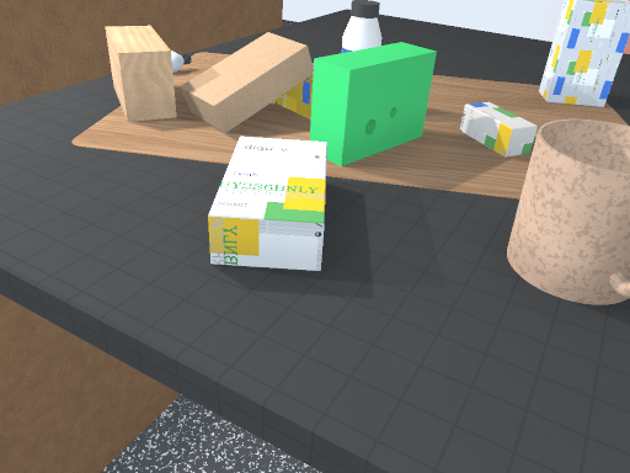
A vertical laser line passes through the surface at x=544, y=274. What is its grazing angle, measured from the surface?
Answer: 2°.
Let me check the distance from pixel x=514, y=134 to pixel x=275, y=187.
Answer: 27 centimeters.
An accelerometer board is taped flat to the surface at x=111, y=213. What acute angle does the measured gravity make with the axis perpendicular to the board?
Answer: 0°.
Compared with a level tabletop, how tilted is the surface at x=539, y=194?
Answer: 89°.
